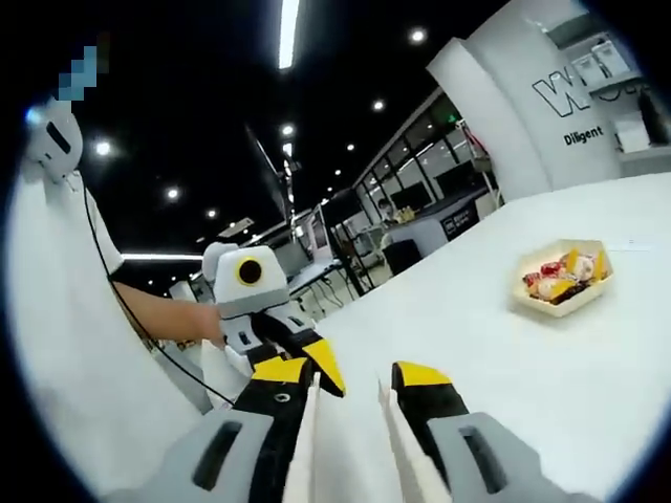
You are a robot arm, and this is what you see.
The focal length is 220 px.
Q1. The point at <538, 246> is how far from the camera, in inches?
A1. 15.0 in

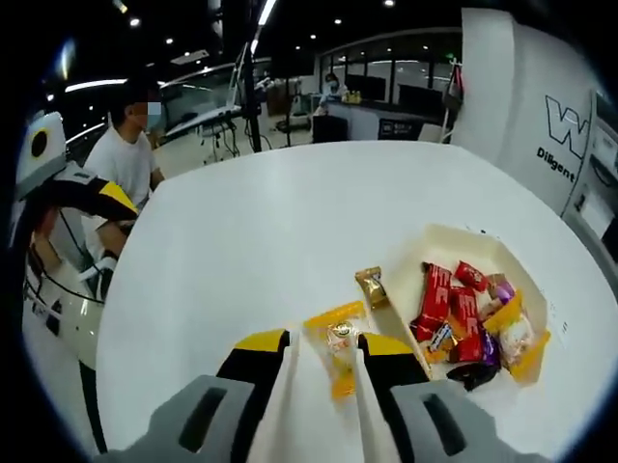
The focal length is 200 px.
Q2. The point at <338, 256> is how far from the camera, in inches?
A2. 9.1 in

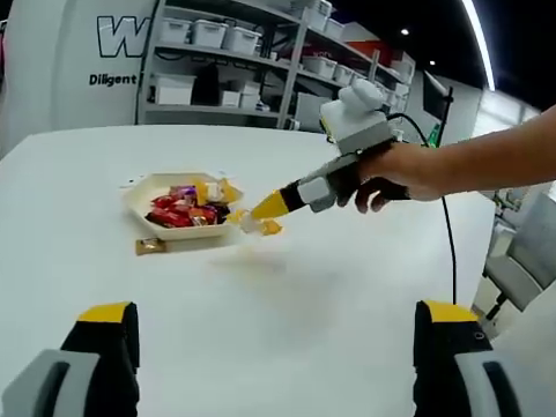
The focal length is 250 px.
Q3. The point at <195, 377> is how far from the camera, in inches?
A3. 7.0 in

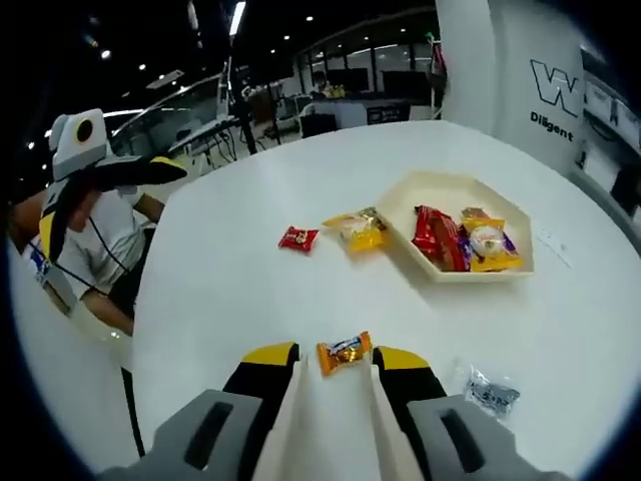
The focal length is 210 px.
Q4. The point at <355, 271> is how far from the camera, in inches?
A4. 8.5 in

